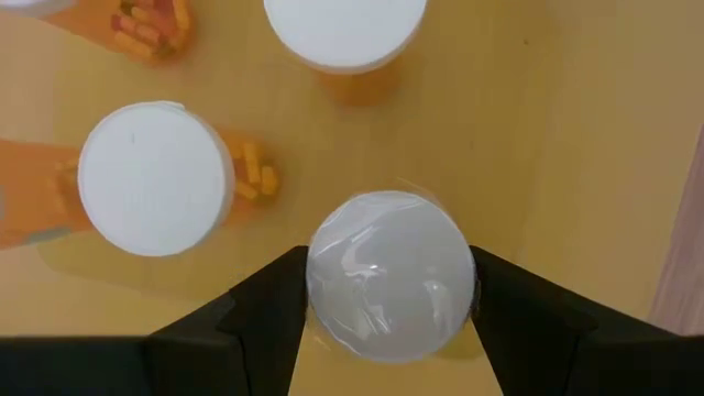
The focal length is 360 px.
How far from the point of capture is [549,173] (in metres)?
0.16

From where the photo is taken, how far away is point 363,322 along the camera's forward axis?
91 mm

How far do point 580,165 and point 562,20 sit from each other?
0.210ft

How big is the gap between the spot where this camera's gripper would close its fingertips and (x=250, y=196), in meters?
0.08

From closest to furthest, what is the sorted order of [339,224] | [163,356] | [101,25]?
[163,356]
[339,224]
[101,25]

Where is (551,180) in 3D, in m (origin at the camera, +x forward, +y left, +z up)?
(0.160, -0.089, 0.009)

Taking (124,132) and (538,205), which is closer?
(124,132)

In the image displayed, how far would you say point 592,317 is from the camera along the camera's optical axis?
2.47 inches

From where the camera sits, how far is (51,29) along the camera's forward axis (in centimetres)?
16.9

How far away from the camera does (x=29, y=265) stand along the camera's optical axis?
0.18 meters

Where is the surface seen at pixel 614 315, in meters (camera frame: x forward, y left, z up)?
(0.064, -0.047, -0.021)

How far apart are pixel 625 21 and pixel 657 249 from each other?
0.10 m

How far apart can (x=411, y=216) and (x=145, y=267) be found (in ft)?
0.48

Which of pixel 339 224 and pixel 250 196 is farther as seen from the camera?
pixel 250 196

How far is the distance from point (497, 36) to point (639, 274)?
125 millimetres

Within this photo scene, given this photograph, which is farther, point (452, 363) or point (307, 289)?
point (452, 363)

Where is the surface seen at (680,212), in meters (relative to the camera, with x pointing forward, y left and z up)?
(0.157, -0.145, -0.005)

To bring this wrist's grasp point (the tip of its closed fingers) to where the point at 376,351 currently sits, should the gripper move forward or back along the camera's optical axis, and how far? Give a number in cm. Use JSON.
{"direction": "back", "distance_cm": 1.9}

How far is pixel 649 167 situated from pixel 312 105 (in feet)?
0.50

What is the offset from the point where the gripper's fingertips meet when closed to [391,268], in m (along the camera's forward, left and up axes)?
(-0.018, 0.001, 0.002)

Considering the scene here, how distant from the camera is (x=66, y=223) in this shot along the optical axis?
0.464 ft

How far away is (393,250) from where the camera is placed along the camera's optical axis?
9.2cm

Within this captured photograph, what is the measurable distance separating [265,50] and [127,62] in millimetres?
68

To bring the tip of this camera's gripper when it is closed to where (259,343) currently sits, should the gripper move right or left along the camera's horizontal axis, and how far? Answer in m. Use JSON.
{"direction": "left", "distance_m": 0.028}

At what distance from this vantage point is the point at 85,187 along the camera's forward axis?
10.2cm

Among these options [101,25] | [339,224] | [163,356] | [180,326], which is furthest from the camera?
[101,25]

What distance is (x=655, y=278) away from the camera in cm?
16.0
